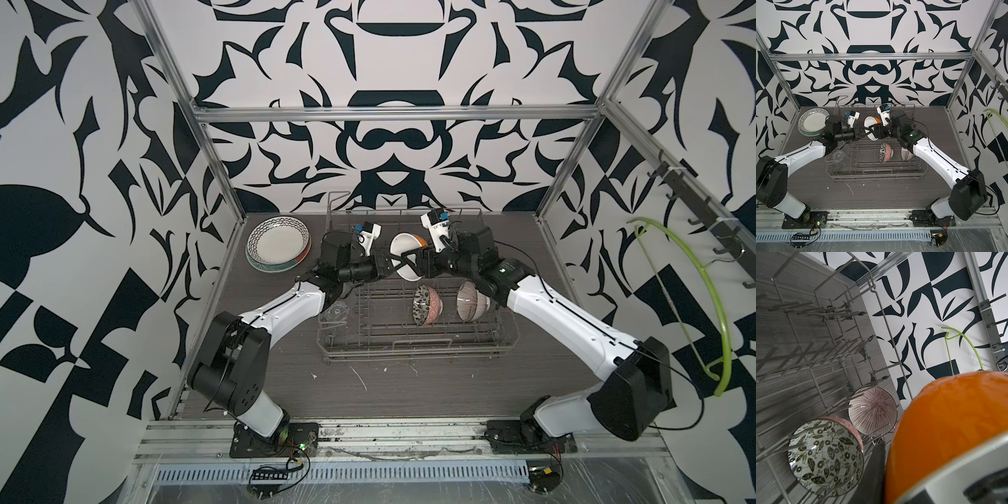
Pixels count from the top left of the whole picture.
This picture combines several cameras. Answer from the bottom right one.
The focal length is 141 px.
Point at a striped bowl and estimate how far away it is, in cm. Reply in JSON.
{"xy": [872, 410], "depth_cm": 36.0}
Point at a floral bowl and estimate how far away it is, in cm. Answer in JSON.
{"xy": [825, 455], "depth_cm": 25.5}
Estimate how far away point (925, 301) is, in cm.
61.0
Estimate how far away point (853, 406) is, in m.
0.334
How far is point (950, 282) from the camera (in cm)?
56.8
